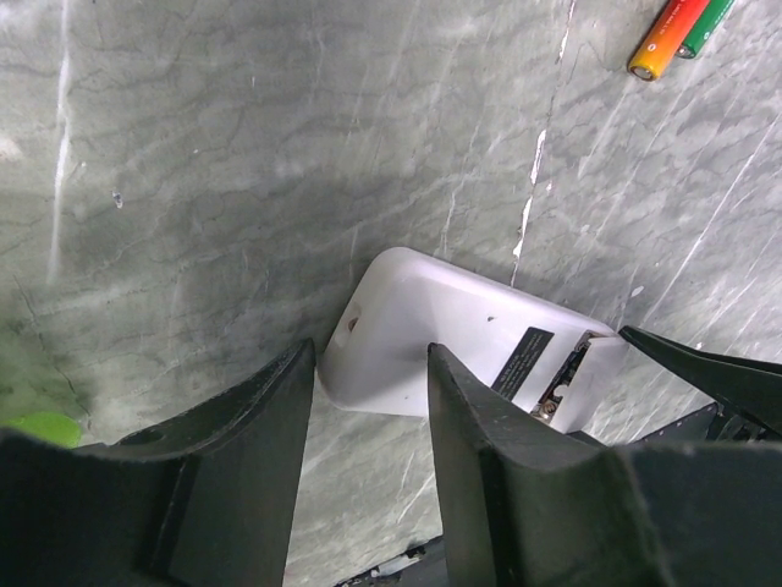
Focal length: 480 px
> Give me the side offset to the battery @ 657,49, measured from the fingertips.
Right: 9.0 cm.
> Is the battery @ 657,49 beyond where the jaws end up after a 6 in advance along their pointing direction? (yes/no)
No.
